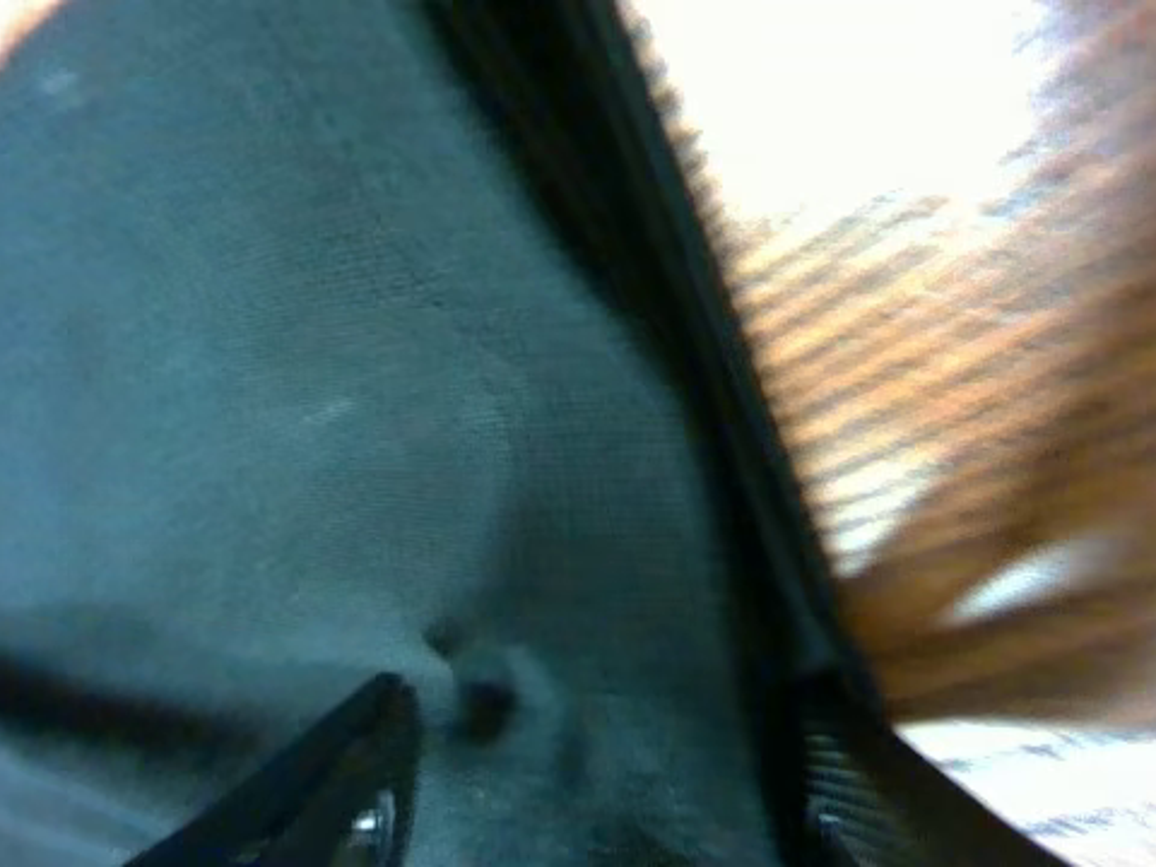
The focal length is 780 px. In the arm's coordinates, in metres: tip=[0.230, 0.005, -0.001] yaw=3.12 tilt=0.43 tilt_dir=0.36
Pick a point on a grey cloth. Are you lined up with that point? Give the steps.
Grey cloth: at (266, 449)
Spot straight below the gripper: (602, 709)
Error right in the picture ≈ -0.050 m
Error up in the picture ≈ 0.022 m
Picture right, in the arm's axes = (cos(yaw), sin(yaw)) = (cos(3.12), sin(3.12)) = (-1.000, 0.022)
Picture up, in the arm's axes = (-sin(yaw), cos(yaw)) = (-0.022, -1.000)
Move = error right × picture right + error up × picture up = -0.050 × (-1.000, 0.022) + 0.022 × (-0.022, -1.000) = (0.050, -0.023) m
Goal = tip + move = (0.230, 0.005) + (0.050, -0.023) = (0.280, -0.018) m
Distance to move = √(0.050² + (-0.023)²) = 0.055 m
Lined up (within 0.02 m)? 0.055 ≥ 0.02, so no
